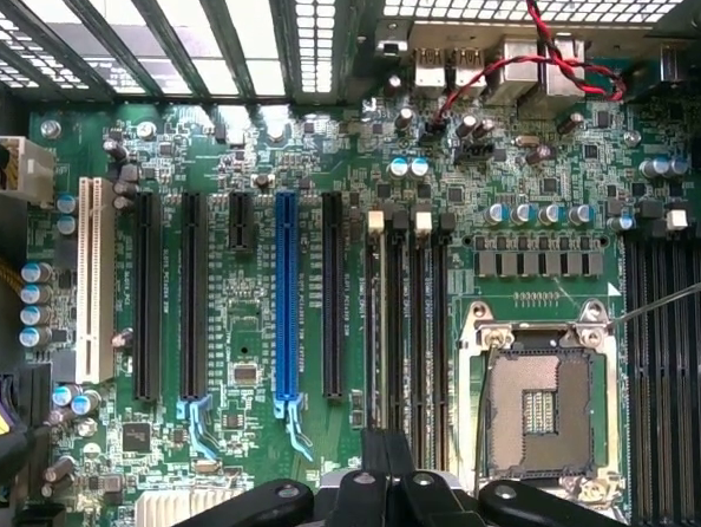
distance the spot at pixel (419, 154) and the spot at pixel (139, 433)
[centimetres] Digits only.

17.9

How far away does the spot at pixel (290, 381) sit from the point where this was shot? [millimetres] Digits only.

200

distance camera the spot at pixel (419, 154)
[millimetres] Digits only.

219

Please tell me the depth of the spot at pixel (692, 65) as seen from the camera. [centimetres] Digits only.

21.6

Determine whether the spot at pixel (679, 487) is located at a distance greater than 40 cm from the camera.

no

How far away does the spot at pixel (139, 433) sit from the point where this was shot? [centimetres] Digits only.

20.3

